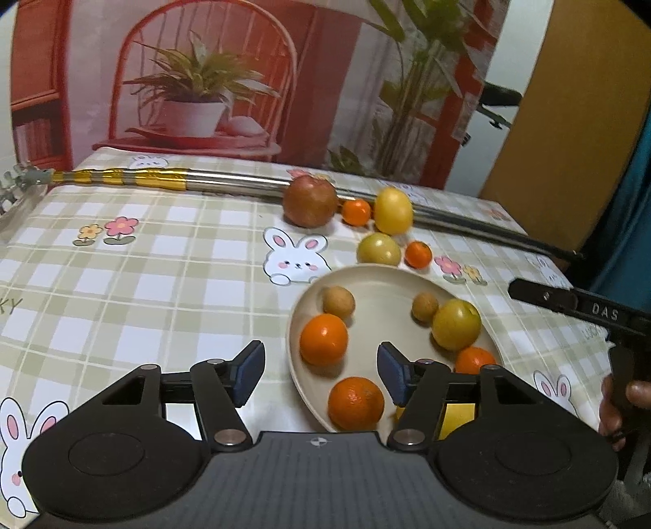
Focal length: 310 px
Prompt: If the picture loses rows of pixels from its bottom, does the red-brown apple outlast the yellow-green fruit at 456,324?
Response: yes

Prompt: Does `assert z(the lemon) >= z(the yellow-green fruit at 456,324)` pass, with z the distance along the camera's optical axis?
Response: yes

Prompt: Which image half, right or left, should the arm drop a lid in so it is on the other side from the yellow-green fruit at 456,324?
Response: left

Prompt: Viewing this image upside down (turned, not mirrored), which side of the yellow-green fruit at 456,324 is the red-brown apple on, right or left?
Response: right

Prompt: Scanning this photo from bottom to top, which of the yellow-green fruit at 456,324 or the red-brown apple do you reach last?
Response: the red-brown apple

